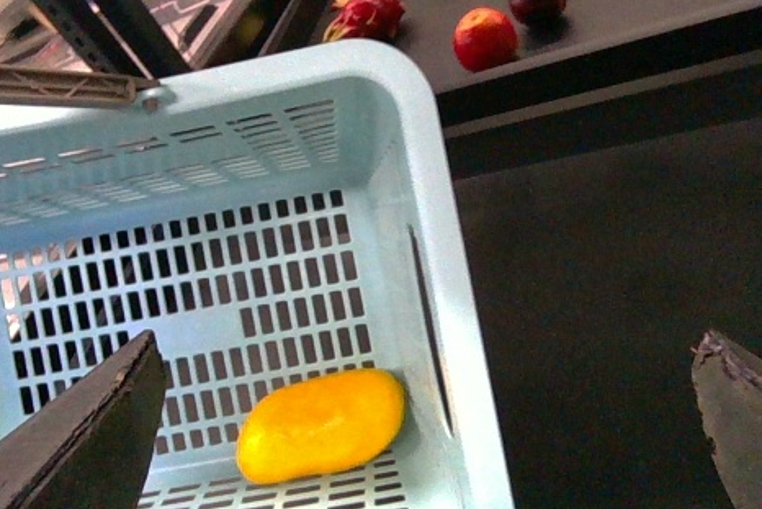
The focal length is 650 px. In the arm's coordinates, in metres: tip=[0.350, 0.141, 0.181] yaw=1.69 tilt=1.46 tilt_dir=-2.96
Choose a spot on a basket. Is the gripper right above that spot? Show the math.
Basket: at (164, 275)
Where the gripper would land: below the image
Error right in the image ≈ -0.267 m
Error up in the image ≈ 0.296 m
Image right, in the arm's axes = (cos(yaw), sin(yaw)) = (cos(1.69), sin(1.69)) = (-0.119, 0.993)
Image up, in the arm's axes = (-sin(yaw), cos(yaw)) = (-0.993, -0.119)
Move = error right · image right + error up · image up = -0.267 · (-0.119, 0.993) + 0.296 · (-0.993, -0.119) = (-0.262, -0.300) m
Goal = tip + move = (0.350, 0.141) + (-0.262, -0.300) = (0.088, -0.159) m
Distance to move = √((-0.262)² + (-0.300)²) = 0.398 m
Lined up (within 0.02 m)? 0.398 ≥ 0.02, so no
